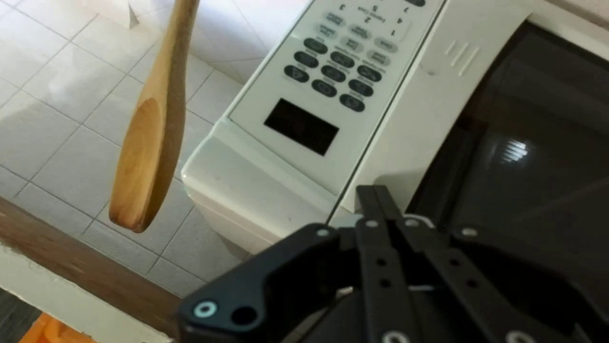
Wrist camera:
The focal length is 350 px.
1. What is the depth value of point 104,71 in meters? Reply in plain English.
The camera is 0.583m from point 104,71.
2. What is the depth value of point 189,290 in meters? Reply in plain English.
The camera is 0.491m from point 189,290.
3. What is the depth value of point 391,47 in meters? Reply in plain English.
The camera is 0.211m from point 391,47.
4. What is the depth value of point 323,25 in meters? Reply in plain English.
The camera is 0.211m from point 323,25.
5. What is the depth value of point 52,162 in meters? Reply in plain English.
The camera is 0.518m from point 52,162.
6. What is the depth value of point 368,59 in meters? Reply in plain English.
The camera is 0.205m from point 368,59.
